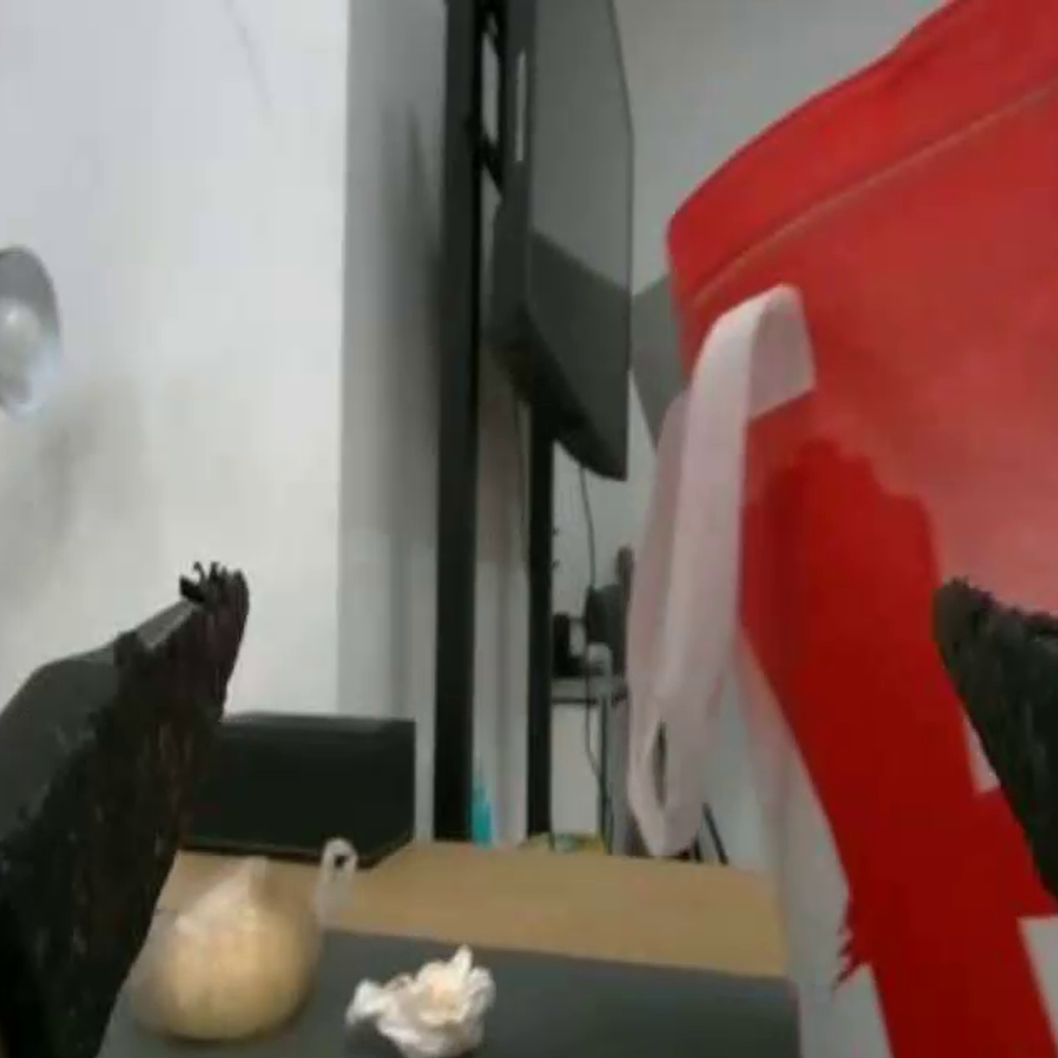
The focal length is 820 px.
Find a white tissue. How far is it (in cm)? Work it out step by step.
Location: (428, 1013)
Endpoints: (377, 1030), (494, 991)
Size in the image = √((494 − 377)² + (1030 − 991)²) = 123 px
True size ≈ 6.1 cm
Distance = focal length × true size ÷ size in the image = 820 × 6.1 ÷ 123 = 40.7 cm
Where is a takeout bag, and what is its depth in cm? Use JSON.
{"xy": [996, 295], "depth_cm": 18.4}
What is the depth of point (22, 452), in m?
1.00
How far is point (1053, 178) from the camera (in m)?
0.18
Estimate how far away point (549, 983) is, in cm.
50.8
